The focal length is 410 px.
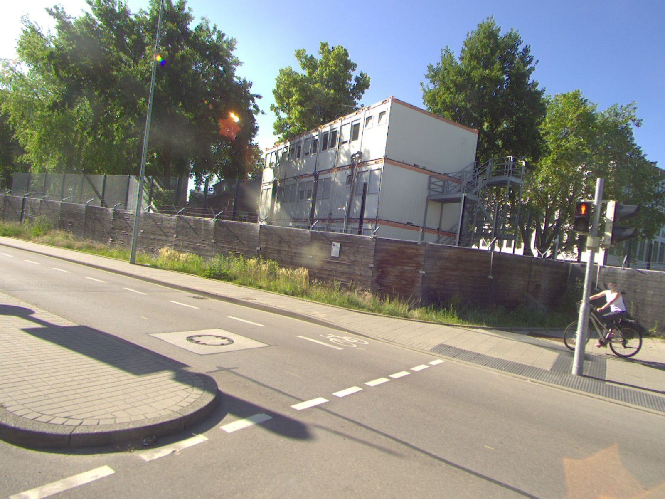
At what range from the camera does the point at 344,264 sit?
42.6 ft

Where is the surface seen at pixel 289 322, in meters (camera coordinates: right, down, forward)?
(-0.91, 1.52, 8.98)

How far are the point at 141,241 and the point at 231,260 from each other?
20.3 feet

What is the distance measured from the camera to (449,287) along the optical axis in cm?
1224

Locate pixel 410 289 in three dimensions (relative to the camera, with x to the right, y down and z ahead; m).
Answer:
(2.31, 1.14, 12.03)

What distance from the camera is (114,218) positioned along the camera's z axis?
2085 centimetres

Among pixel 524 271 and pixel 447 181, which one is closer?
pixel 524 271

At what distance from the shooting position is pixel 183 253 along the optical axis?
1759 centimetres

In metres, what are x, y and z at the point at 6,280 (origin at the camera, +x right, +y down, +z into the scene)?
(-7.24, 0.68, 9.66)

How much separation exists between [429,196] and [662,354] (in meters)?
12.2

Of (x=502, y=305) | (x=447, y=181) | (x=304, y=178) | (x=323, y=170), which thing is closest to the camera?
(x=502, y=305)

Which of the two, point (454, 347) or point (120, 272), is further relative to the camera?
point (120, 272)

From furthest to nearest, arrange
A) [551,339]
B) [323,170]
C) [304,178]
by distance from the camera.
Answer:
[304,178] > [323,170] > [551,339]

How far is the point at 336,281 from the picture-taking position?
12.7 m

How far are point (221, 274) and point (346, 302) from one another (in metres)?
5.37

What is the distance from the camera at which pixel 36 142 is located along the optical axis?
4407 cm

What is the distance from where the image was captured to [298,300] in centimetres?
1171

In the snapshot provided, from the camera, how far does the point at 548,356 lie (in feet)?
27.0

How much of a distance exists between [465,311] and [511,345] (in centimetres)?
318

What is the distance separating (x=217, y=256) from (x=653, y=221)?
135 ft

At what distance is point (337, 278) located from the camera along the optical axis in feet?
42.9

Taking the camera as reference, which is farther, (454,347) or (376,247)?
(376,247)

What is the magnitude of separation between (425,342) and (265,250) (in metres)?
8.09
